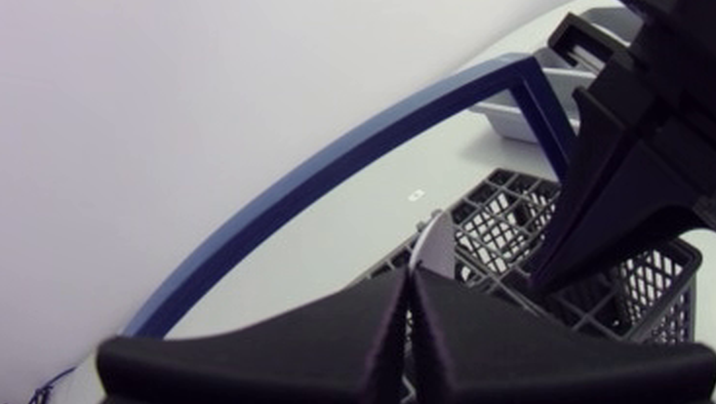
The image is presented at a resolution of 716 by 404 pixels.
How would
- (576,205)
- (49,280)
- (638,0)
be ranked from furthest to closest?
(49,280) → (576,205) → (638,0)

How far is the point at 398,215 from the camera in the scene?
0.52 metres

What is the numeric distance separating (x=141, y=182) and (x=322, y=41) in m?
0.39

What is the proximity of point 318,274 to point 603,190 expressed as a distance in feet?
1.34

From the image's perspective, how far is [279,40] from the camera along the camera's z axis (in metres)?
0.69

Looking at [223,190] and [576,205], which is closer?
[576,205]

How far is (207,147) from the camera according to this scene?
69.6 centimetres

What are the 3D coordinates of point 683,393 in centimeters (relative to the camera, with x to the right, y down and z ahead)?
(3.4, 2.2, 3.5)

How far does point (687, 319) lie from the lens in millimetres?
170

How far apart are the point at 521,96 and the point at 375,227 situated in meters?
0.37

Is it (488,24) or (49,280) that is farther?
(488,24)

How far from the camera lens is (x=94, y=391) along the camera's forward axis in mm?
581

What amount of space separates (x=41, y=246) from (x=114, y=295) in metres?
0.16

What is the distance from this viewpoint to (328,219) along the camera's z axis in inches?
24.08

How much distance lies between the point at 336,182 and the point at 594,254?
0.10 meters

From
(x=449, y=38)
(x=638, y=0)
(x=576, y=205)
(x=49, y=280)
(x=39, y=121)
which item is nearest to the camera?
(x=638, y=0)

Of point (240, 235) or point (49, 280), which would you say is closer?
point (240, 235)

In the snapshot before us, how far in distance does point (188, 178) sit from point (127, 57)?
0.729ft

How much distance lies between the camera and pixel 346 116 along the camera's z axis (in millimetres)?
767

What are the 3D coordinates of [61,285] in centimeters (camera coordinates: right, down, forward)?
(-53.6, 16.1, 65.8)

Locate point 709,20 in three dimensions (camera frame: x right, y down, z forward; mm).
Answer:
(84, -42, 75)

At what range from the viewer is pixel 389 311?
0.08 metres

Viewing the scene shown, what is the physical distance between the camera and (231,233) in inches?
5.99
